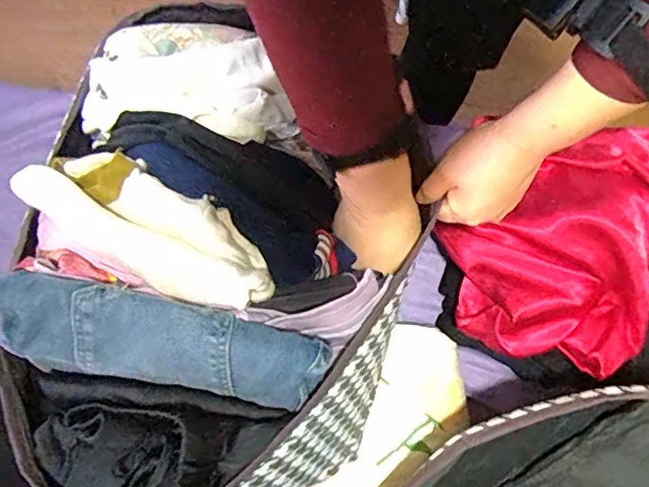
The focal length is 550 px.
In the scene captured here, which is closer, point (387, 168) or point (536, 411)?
point (387, 168)

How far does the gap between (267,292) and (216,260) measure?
49mm

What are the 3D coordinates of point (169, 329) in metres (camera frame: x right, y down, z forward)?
(-0.115, 0.063, 0.408)

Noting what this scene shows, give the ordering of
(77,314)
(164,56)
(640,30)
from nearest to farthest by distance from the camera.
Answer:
(640,30)
(77,314)
(164,56)

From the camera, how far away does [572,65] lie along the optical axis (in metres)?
0.377

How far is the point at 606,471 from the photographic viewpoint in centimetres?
57.8

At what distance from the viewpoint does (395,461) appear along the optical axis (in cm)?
55.7

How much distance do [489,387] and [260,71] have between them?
0.420 metres

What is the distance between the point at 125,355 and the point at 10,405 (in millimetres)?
106

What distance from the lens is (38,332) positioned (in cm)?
41.8

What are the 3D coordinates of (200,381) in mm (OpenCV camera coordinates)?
(-96, 107, 427)

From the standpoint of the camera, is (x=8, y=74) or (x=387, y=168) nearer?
(x=387, y=168)

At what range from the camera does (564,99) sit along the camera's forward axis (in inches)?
15.03

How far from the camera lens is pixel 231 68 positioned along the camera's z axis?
0.513m

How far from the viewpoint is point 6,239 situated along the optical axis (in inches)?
26.94

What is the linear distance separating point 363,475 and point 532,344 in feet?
0.697

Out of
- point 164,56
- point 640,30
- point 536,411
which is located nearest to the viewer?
point 640,30

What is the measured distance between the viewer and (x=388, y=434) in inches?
22.36

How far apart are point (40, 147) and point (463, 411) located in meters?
0.599

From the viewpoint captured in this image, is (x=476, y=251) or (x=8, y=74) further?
(x=8, y=74)

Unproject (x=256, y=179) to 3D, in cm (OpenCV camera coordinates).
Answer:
(-6.4, -6.0, 52.1)

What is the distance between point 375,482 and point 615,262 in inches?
12.41

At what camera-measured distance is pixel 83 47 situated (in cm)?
133.0
